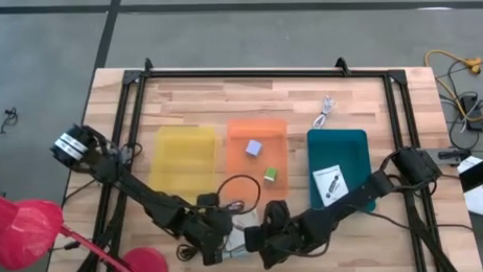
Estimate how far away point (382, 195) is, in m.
0.66
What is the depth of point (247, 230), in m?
0.84
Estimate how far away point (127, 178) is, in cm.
67.9
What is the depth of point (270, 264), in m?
0.75
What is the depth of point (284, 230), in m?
0.82
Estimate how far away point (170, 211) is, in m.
0.76
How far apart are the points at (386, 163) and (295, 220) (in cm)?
24.1
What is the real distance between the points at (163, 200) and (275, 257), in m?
0.28
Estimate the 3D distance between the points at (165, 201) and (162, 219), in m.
0.04
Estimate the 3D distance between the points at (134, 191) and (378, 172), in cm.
50.5
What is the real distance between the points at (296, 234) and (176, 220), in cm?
27.8
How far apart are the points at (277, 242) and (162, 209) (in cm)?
26.9
